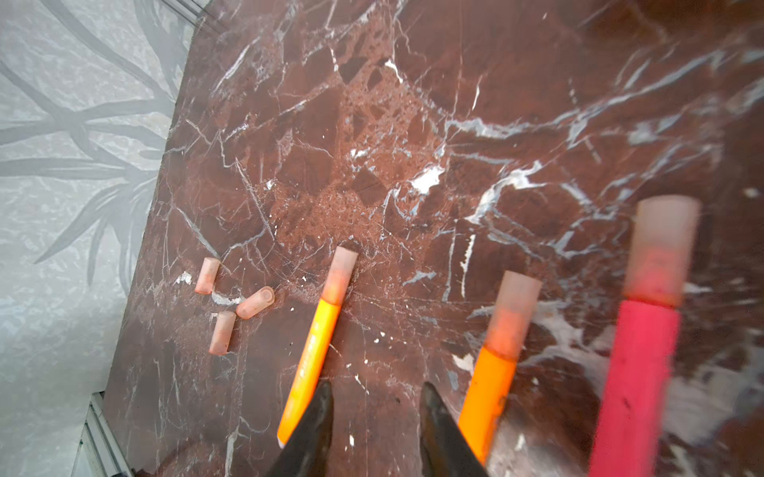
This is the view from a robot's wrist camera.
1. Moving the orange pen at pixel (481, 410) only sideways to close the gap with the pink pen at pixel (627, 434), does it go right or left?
Right
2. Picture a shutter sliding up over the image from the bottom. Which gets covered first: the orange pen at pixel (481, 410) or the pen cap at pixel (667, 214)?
The orange pen
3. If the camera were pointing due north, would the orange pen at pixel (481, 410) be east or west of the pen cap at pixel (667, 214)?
West
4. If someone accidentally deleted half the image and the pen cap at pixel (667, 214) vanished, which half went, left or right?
Right
